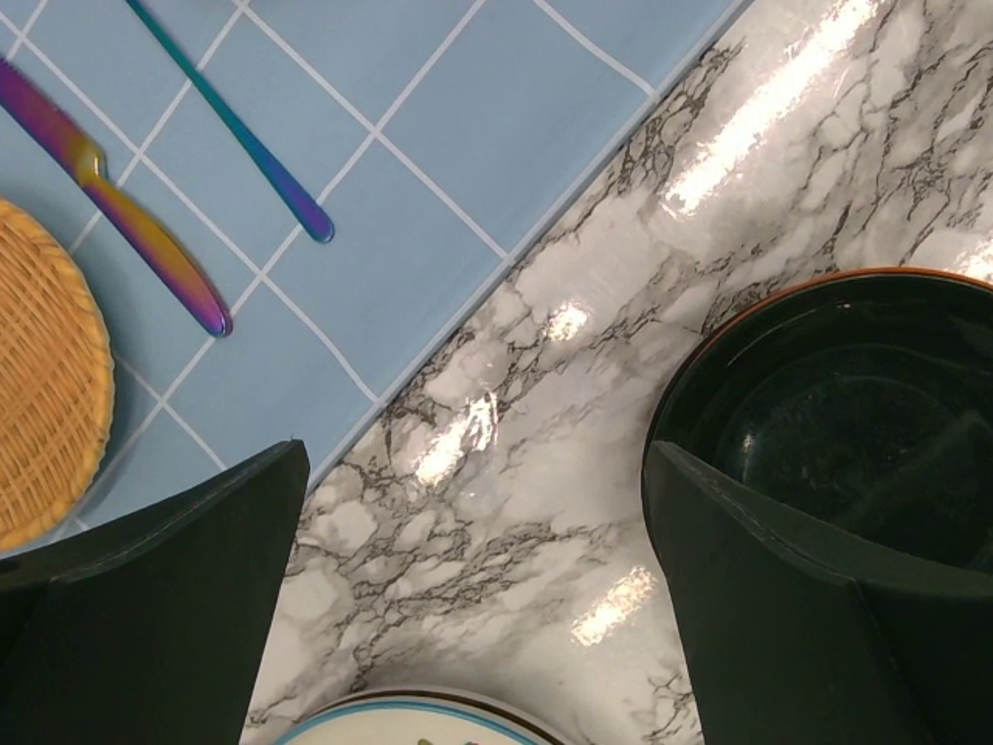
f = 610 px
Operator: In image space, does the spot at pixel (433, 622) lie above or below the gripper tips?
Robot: below
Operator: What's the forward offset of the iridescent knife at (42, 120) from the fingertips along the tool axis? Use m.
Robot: 0.196 m
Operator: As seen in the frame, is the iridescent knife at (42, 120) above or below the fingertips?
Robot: above
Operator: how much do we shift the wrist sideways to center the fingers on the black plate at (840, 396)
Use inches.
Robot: right 5.1 in
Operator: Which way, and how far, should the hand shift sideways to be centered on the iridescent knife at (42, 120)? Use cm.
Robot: left 21.0 cm
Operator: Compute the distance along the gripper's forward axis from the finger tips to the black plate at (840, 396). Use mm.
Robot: 53 mm
